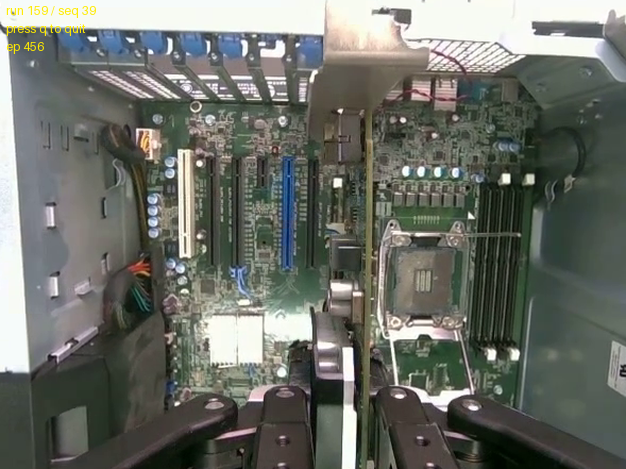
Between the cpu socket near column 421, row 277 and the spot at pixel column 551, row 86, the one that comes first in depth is the spot at pixel column 551, row 86.
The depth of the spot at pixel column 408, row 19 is 18.7 centimetres.
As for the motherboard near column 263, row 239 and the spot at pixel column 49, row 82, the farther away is the motherboard near column 263, row 239.
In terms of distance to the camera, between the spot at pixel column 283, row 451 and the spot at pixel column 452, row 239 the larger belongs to the spot at pixel column 452, row 239.
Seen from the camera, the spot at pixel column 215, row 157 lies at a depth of 33.4 centimetres.
